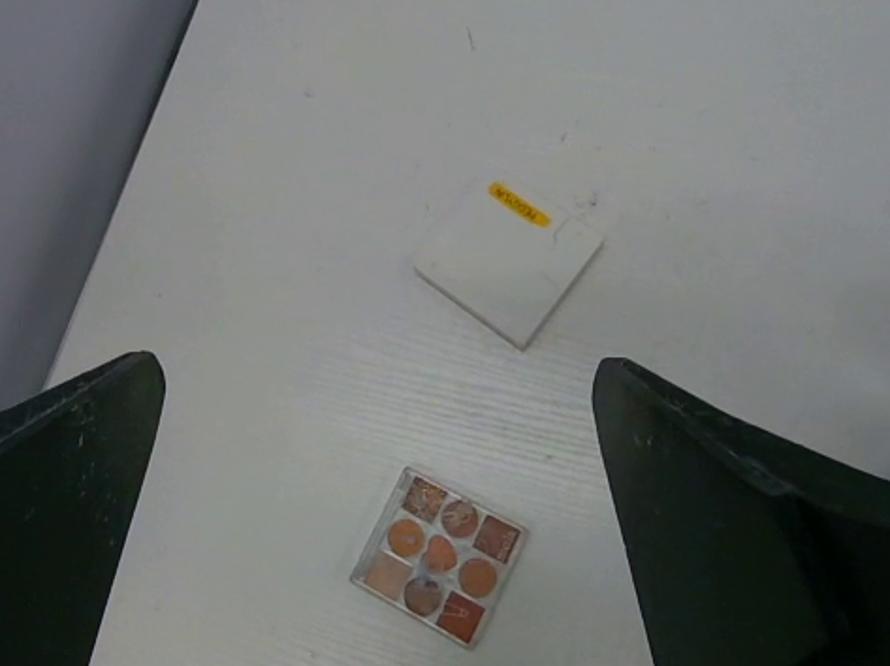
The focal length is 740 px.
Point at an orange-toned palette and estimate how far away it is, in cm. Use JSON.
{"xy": [439, 555], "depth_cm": 37.3}
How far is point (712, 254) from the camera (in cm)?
39.9
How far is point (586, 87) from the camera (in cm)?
44.1
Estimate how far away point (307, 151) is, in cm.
45.7
